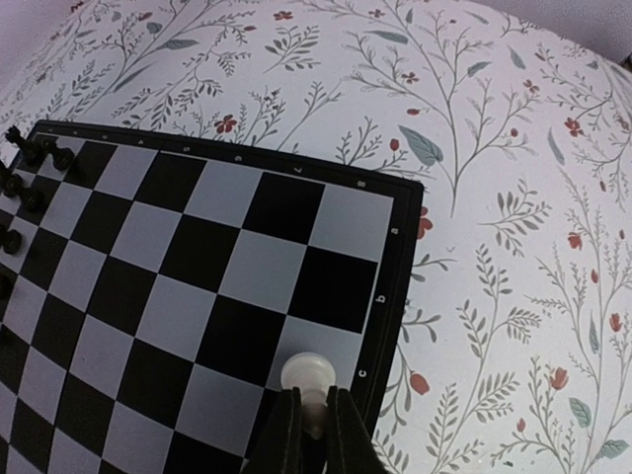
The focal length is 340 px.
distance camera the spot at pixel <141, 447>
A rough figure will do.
about 112 millimetres
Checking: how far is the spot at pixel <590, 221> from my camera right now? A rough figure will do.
about 163 millimetres
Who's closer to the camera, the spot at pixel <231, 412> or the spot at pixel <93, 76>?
the spot at pixel <231, 412>
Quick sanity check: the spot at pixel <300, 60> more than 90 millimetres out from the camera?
yes
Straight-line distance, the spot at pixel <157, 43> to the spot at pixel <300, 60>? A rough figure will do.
about 134 millimetres
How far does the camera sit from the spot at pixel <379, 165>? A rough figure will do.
about 180 millimetres
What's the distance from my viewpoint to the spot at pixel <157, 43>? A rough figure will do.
about 239 millimetres
